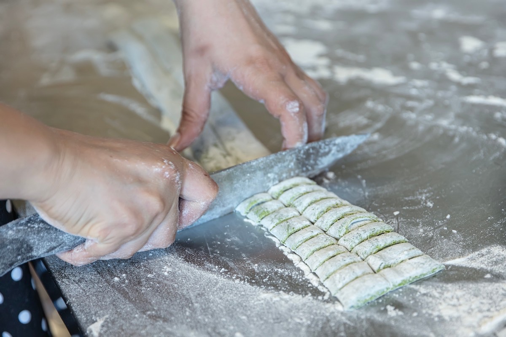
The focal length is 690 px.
Need the cut dough piece at 411,271's length. Report lengths in cm.
About 3.2 cm.
what is distance of the cut dough piece at 411,271 to the camera
Report lengths in cm.
About 34.9 cm.
